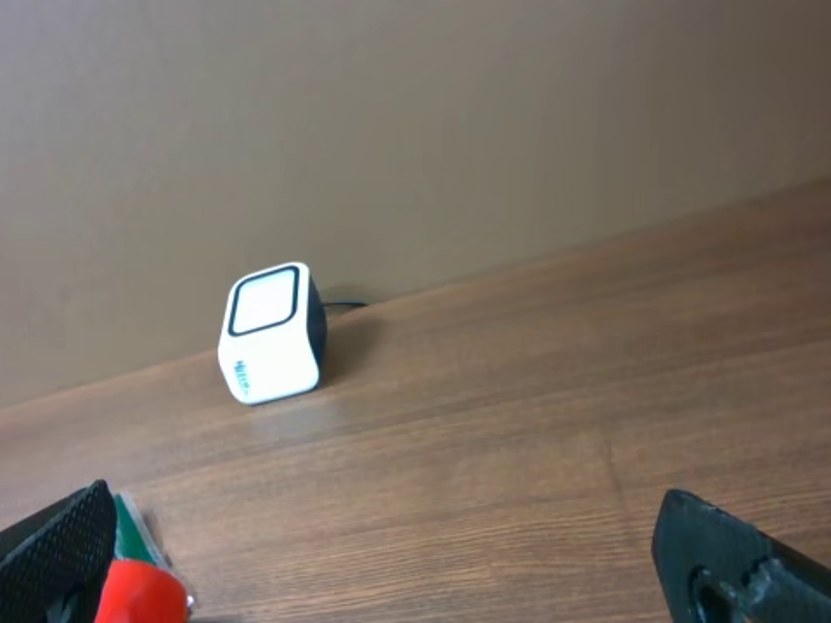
**Question:** From the wrist camera view, is the boxy white scanner on the gripper's left side?
**Answer:** yes

**Question:** What is the depth gap between the gripper fingertips and the boxy white scanner, along the approach direction only? Roughly is fine.
**Answer:** approx. 38 cm

